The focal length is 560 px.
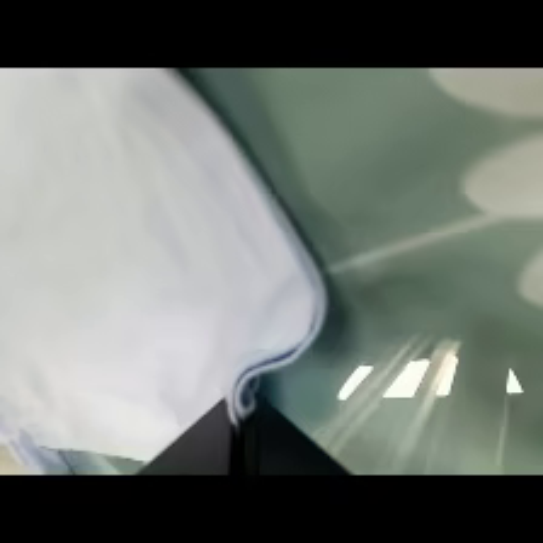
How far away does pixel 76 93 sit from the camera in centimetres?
17.3

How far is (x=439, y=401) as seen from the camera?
15.7 cm

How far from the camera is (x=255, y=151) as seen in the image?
0.144 metres

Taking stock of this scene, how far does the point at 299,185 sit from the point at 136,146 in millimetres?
56

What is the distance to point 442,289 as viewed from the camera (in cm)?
13.3

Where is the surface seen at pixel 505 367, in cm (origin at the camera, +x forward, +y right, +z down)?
(13.5, 6.5, 1.6)

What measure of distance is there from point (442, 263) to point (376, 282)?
0.067ft

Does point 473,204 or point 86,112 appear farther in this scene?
point 86,112

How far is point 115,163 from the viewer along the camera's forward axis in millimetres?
181

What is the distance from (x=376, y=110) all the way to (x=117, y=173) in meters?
0.096

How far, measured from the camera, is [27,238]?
25.2 cm

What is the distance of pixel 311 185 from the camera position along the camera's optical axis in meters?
0.140

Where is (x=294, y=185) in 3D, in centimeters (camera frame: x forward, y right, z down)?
(14.3, 1.5, -3.0)

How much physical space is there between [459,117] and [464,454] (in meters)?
0.101

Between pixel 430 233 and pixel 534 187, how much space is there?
0.082ft

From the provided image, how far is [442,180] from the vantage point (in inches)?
4.56

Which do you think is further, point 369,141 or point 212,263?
point 212,263

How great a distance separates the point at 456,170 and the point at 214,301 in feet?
0.328

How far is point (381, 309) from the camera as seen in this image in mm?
150

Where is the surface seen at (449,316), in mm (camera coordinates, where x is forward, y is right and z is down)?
(137, 53, 4)

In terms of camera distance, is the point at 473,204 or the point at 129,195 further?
the point at 129,195
